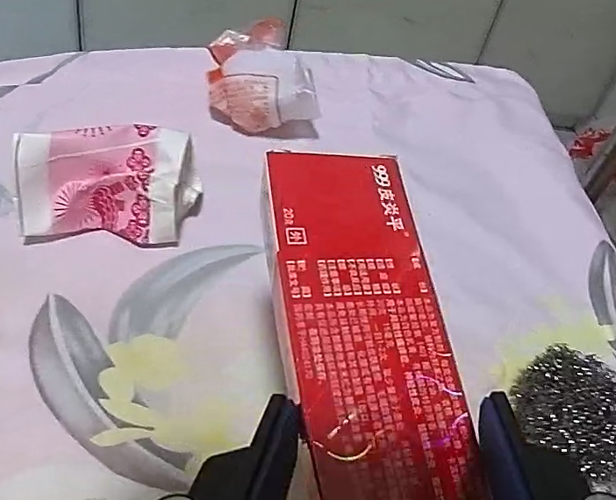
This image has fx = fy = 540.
> Estimate, in the real 3D scene, the distance from point (610,67) to the flattened pink-and-white paper cup at (102,189). Answer in a sentence. (Use "can't see it" if it's out of view.)
The segment joining point (610,67) and the flattened pink-and-white paper cup at (102,189) has a length of 119.8 cm.
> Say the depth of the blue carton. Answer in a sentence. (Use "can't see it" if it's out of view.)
can't see it
> Locate a scrubber and estimate the distance from the camera (centimeters). (Use "can't see it" if it's out of view.)
(583,410), 18.4 cm
> how far point (11,29) from point (533,171)
Answer in a sentence.
The straight-line distance between point (11,29) and point (533,171) is 94.3 cm.
> Does this frame include the red carton?
yes
> what depth is the crumpled red-and-white wrapper at (259,86) at
Answer in a sentence. (Use "can't see it" if it's out of view.)
Seen from the camera, the crumpled red-and-white wrapper at (259,86) lies at a depth of 28.3 cm.
